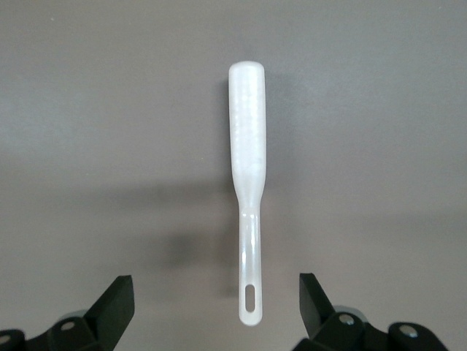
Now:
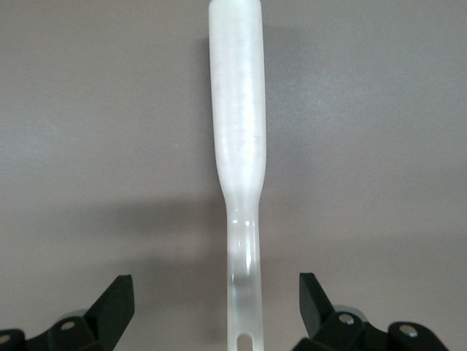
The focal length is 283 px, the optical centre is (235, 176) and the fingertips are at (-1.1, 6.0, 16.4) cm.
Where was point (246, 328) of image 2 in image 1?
[251, 281]
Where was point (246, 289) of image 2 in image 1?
[251, 257]
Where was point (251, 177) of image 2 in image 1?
[255, 186]
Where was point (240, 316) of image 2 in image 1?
[247, 273]
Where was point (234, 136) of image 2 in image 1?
[245, 158]
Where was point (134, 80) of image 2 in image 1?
[170, 109]
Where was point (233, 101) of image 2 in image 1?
[244, 135]
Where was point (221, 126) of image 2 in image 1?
[236, 151]
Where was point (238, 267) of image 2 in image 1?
[246, 244]
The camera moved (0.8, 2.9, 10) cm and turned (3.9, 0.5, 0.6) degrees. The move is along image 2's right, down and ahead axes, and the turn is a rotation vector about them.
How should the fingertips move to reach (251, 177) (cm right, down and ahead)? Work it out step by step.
Same point in image 1: (255, 186)
Lens distortion: small
Without the rotation = (255, 186) rotated by (-3.9, -0.5, -0.6) degrees = (253, 205)
Disparity in y = 205 - 177 = 28 px
Pixels from centre = 205 - 176 = 29 px
Depth = (focal length * move down - pixels from centre * move ahead) / disparity = (283 * 2.9 - 29 * 10) / 28 = (820.7 - 290) / 28 = 530.7 / 28 = 19.0 cm
Right of the camera = (x - centre x) * depth / focal length = (251 - 235) * 19.0 / 283 = 1.1 cm
Down from the camera = (y - centre y) * depth / focal length = (177 - 176) * 19.0 / 283 = 0.1 cm
From the fingertips = (right, down, depth) - fingertips = (1.1, 0.1, 19.0) - (-1.1, 6.0, 16.4) = (2.2, -5.9, 2.6) cm
Is that point where the fingertips would close? no
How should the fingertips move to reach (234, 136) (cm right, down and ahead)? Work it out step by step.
Same point in image 1: (245, 158)
Lens distortion: small
Without the rotation = (245, 158) rotated by (-3.9, -0.5, -0.6) degrees = (242, 177)
Disparity in y = 177 - 136 = 41 px
Pixels from centre = 177 - 176 = 1 px
Depth = (focal length * move down - pixels from centre * move ahead) / disparity = (283 * 2.9 - 1 * 10) / 41 = (820.7 - 10) / 41 = 810.7 / 41 = 19.8 cm
Right of the camera = (x - centre x) * depth / focal length = (234 - 235) * 19.8 / 283 = -0.1 cm
Down from the camera = (y - centre y) * depth / focal length = (136 - 176) * 19.8 / 283 = -2.8 cm
From the fingertips = (right, down, depth) - fingertips = (-0.1, -2.8, 19.8) - (-1.1, 6.0, 16.4) = (1.0, -8.8, 3.4) cm
Is that point where the fingertips would close? no
